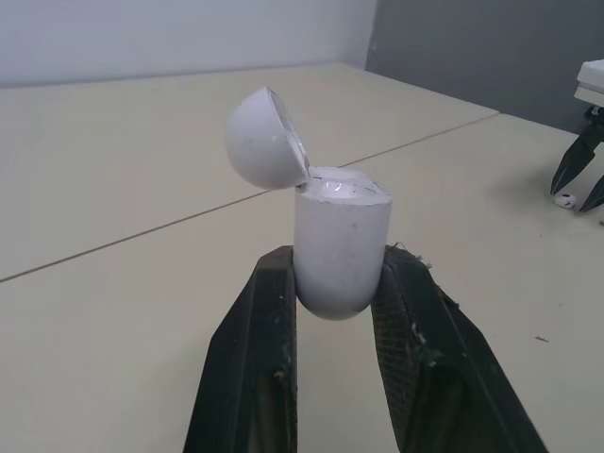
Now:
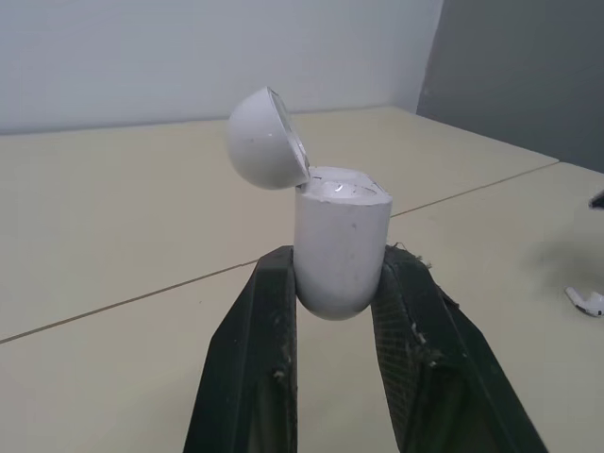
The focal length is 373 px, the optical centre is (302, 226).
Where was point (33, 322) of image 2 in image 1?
out of view
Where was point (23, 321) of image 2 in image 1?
out of view
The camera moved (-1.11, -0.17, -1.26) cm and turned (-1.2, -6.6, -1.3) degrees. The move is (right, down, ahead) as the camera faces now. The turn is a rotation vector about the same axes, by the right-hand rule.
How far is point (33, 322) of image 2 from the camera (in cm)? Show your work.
Match in image 1: out of view, so can't triangulate
Estimated depth ≈ 20.8 cm
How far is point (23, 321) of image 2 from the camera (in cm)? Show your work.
Match in image 1: out of view, so can't triangulate
Estimated depth ≈ 20.9 cm
